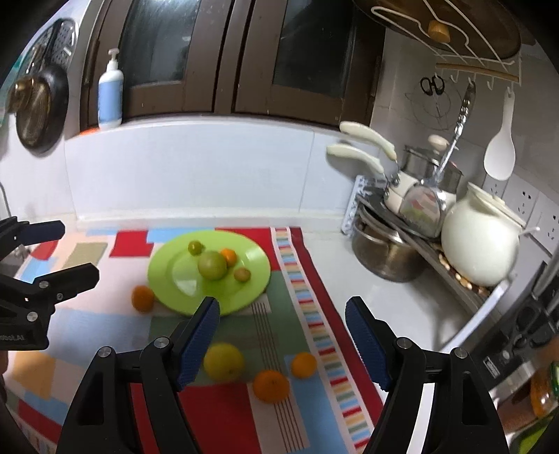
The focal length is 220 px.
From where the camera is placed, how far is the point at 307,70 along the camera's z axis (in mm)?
389

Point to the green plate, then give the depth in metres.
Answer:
[252,255], 0.408 metres

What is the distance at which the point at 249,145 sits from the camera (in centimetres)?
40.4

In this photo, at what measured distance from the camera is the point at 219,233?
1.468ft

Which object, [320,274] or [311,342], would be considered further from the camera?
[320,274]

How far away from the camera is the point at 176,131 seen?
347mm

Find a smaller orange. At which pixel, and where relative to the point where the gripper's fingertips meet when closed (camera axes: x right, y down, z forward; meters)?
[304,365], offset (0.025, 0.115, 0.100)

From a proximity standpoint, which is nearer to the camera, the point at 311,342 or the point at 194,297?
the point at 311,342

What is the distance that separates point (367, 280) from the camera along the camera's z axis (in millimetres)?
420

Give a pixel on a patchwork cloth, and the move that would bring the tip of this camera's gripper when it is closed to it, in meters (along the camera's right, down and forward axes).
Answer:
(314, 314), offset (0.051, 0.083, 0.200)

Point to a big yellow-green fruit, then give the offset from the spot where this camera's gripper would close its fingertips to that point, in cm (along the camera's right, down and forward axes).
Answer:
[224, 361], offset (-6.4, 9.5, 7.1)

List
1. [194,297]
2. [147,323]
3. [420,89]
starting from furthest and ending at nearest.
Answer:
[420,89] → [194,297] → [147,323]

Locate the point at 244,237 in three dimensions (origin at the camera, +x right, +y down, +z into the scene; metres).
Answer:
(-0.081, -0.005, 0.444)

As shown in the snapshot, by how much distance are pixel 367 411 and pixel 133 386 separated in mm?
297

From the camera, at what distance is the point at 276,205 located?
500 millimetres

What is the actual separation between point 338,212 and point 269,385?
1.496 ft

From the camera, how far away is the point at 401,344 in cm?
6.8

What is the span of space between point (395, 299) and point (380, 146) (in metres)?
0.31

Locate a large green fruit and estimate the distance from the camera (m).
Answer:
[212, 265], 0.331 m

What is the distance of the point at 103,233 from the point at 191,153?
0.29 metres

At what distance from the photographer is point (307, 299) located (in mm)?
356

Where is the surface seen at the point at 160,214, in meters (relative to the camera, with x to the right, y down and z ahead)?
(-0.274, -0.058, 0.427)
